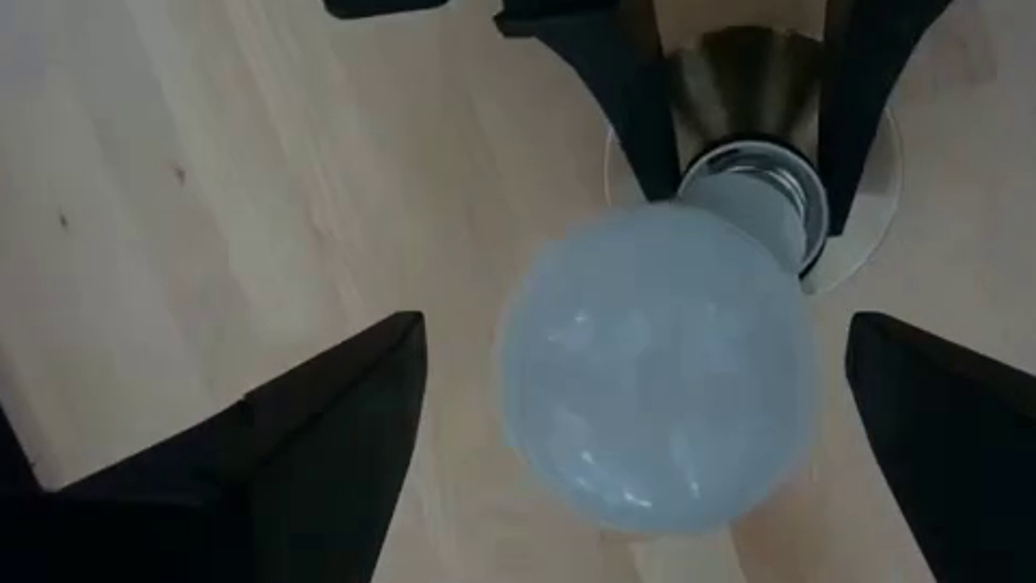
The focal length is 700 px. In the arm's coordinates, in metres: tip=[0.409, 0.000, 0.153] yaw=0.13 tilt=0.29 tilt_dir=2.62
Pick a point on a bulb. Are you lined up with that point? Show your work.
Bulb: at (657, 363)
Where the gripper would land: (637, 337)
Error right in the picture: about 0.002 m
Error up in the picture: about -0.004 m
Picture right, in the arm's axes = (cos(yaw), sin(yaw)) = (cos(0.13), sin(0.13)) = (0.992, 0.130)
Picture up, in the arm's axes = (-sin(yaw), cos(yaw)) = (-0.130, 0.992)
Move = error right * picture right + error up * picture up = 0.002 * (0.992, 0.130) + (-0.004) * (-0.130, 0.992) = (0.003, -0.004) m
New position = tip + move = (0.409, 0.000) + (0.003, -0.004) = (0.412, -0.004) m
Distance to move = sqrt(0.003^2 + (-0.004)^2) = 0.005 m
Lined up (within 0.02 m)? 0.005 < 0.02, so yes
